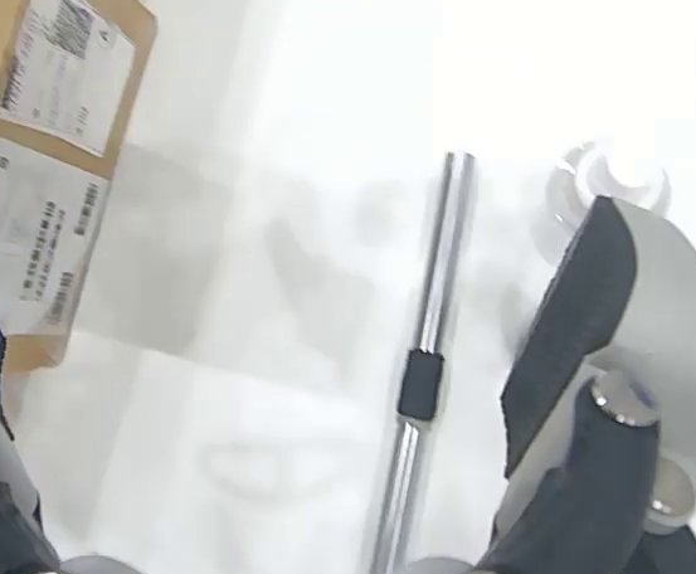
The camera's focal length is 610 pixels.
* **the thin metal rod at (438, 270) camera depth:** 32.0 centimeters
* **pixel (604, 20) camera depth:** 30.6 centimeters
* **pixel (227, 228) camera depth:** 35.4 centimeters
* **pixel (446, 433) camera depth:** 32.0 centimeters
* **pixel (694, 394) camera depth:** 8.7 centimeters
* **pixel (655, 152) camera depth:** 29.9 centimeters
